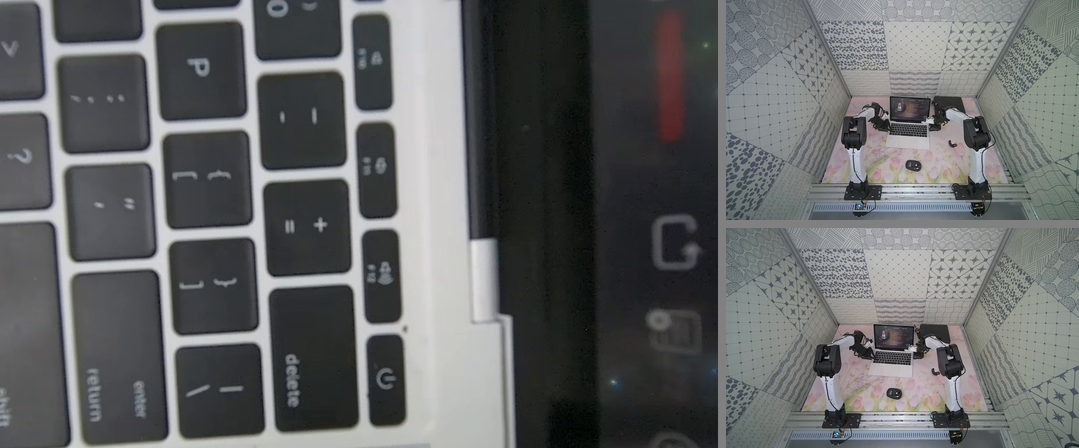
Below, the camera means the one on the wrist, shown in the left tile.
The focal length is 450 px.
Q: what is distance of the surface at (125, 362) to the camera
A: Roughly 3.2 inches from the viewpoint.
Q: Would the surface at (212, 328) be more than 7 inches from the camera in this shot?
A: no
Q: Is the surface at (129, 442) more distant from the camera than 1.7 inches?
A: yes
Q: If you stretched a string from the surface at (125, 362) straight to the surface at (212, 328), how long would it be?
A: Estimated: 0.7 inches.
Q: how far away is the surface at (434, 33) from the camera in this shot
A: Somewhere near 3.6 inches.
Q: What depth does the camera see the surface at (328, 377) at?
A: 3.4 inches, roughly.
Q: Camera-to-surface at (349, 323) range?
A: 3.4 inches, roughly.
